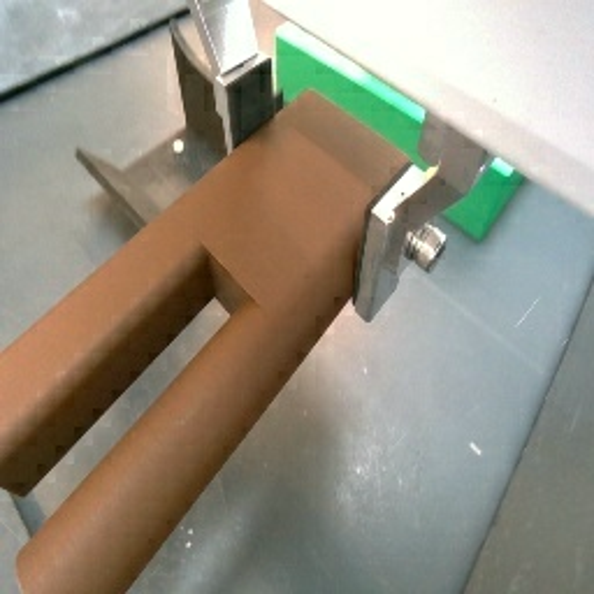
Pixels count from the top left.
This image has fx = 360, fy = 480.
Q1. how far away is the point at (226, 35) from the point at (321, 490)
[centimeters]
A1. 16.6 centimeters

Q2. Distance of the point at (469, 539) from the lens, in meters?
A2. 0.183 meters

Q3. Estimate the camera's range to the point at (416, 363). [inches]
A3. 9.1 inches

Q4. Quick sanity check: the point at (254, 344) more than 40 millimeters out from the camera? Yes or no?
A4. yes

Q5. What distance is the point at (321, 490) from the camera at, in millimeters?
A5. 193 millimeters

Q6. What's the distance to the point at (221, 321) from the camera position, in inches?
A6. 9.6 inches

